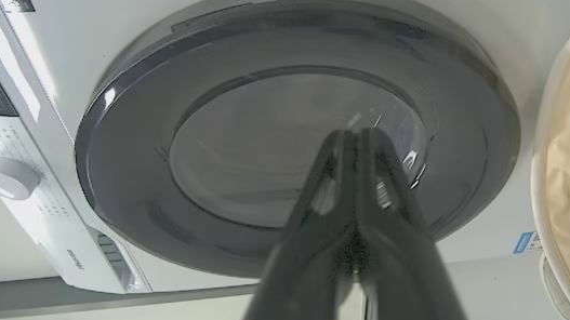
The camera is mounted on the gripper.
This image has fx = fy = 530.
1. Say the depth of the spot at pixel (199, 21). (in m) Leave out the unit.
0.441
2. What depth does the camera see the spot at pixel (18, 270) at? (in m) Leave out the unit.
2.460
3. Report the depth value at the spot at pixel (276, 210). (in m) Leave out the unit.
0.733
